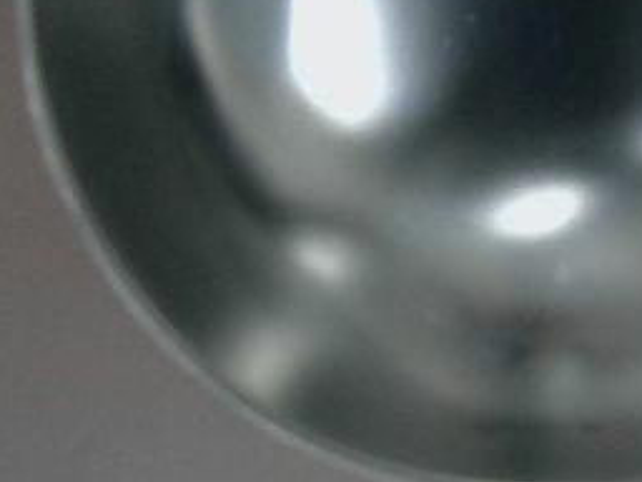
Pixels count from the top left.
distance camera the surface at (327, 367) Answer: 4.5 inches
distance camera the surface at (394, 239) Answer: 4.4 inches
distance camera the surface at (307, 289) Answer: 4.5 inches
